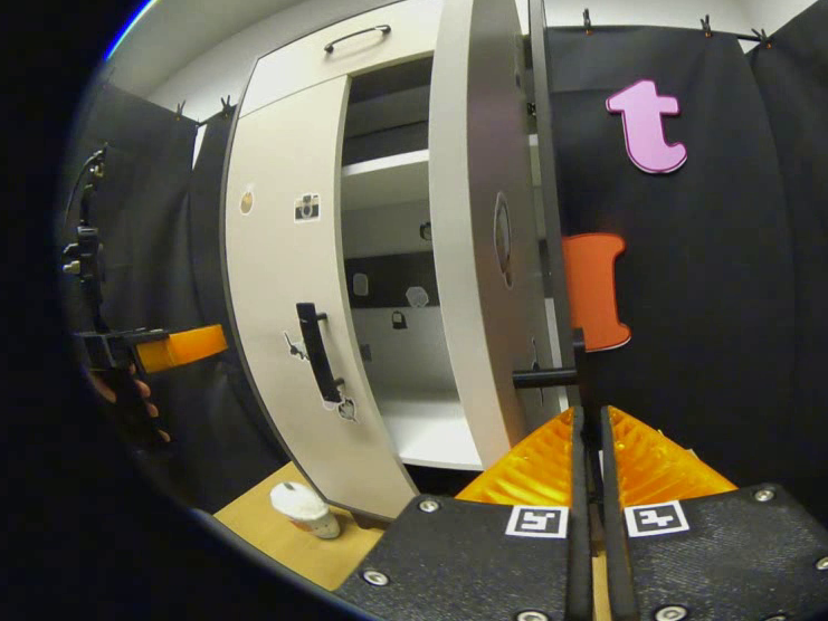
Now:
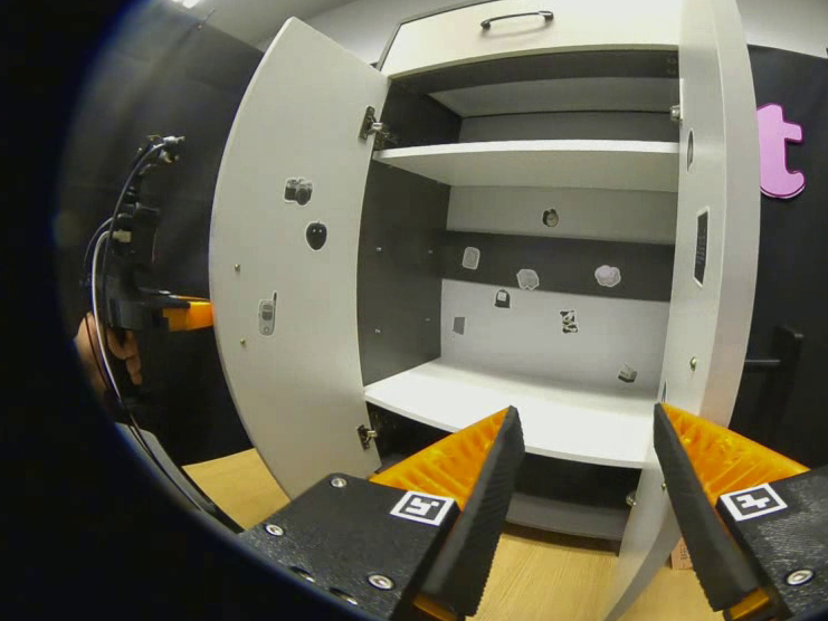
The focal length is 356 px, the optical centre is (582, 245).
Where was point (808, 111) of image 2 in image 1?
[684, 82]
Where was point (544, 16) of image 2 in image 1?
[382, 30]
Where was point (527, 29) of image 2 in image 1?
[367, 46]
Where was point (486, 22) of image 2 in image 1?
[330, 46]
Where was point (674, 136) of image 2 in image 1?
[529, 128]
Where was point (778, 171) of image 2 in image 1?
[655, 146]
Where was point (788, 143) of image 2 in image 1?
[664, 117]
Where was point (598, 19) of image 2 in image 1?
[432, 24]
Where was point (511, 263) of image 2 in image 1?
[398, 282]
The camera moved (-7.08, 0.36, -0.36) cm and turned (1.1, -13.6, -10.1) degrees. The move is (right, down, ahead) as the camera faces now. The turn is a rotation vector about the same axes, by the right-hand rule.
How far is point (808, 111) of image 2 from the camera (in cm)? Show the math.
Same point in image 1: (684, 82)
Lens distortion: too large to triangulate
Estimated depth: about 77.8 cm
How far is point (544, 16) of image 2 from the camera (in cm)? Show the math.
Same point in image 1: (382, 30)
Lens distortion: too large to triangulate
Estimated depth: about 41.0 cm
